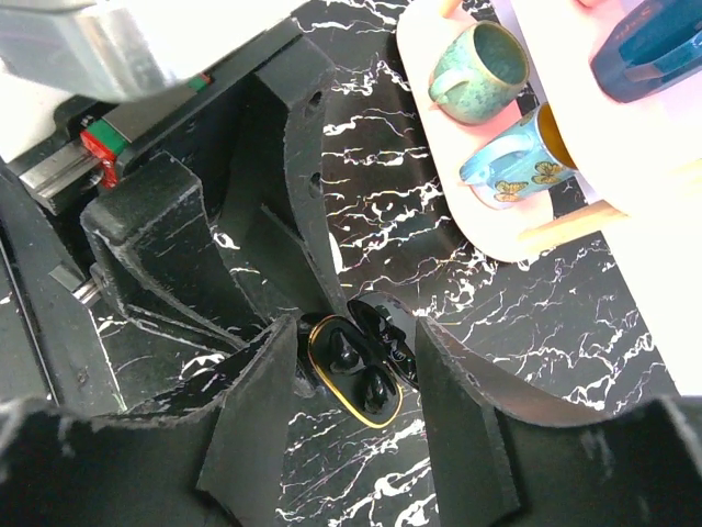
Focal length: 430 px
object width the teal mug at column 480, row 74: 12 centimetres
the dark blue mug at column 652, row 52 camera depth: 36 centimetres
